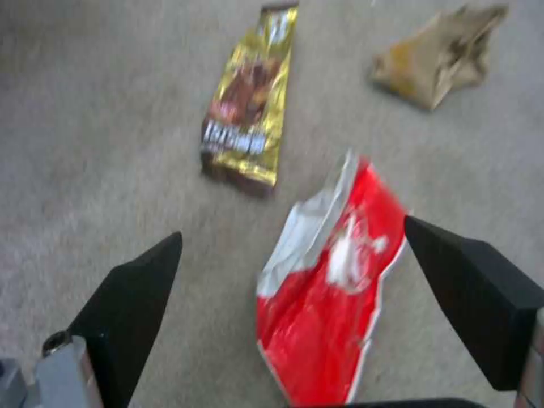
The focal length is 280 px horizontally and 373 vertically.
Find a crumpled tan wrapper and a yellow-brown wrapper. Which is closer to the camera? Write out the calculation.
Crumpled tan wrapper: at (442, 54), depth ≈ 35.2 cm
Yellow-brown wrapper: at (249, 114), depth ≈ 28.3 cm
Comparison: 28.3 < 35.2
Closer: yellow-brown wrapper
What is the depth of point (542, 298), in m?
0.074
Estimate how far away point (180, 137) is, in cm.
27.1
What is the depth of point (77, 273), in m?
0.203
